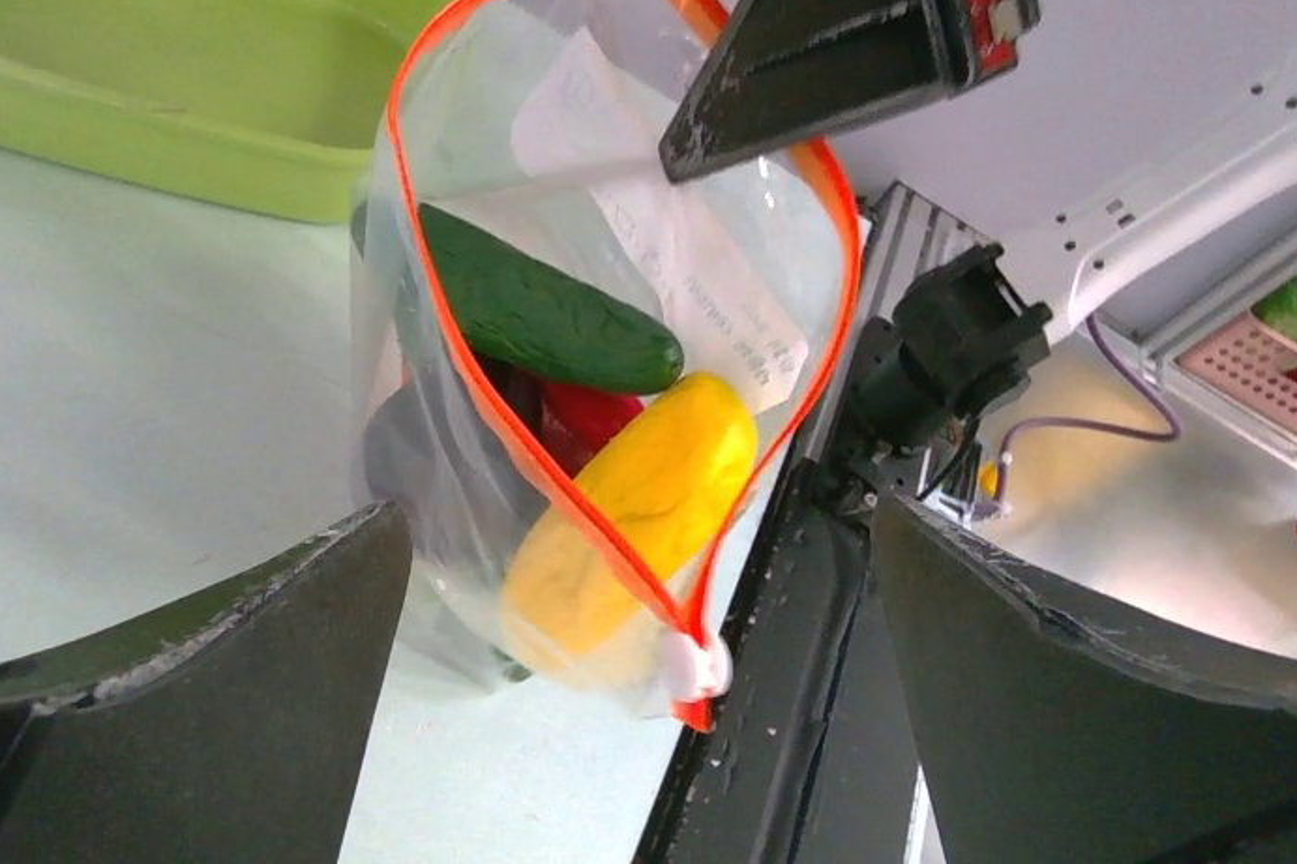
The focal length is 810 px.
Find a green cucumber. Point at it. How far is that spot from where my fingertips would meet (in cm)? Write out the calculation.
Where the fingertips would meet: at (638, 518), depth ≈ 14.9 cm
Green cucumber: at (544, 321), depth ≈ 26.3 cm
Forward = object depth − fingertip depth = 26.3 − 14.9 = 11.4 cm
Right of the fingertips ≈ -3.2 cm
Down from the fingertips ≈ -5.0 cm
Straight-line distance = √(forward² + right² + down²) = √(11.4² + (-3.2)² + (-5.0)²) = 12.9 cm
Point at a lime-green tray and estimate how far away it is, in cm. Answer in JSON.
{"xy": [192, 77], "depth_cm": 53.2}
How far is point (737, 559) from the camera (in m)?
0.485
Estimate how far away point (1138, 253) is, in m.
0.446
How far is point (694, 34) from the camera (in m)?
0.231
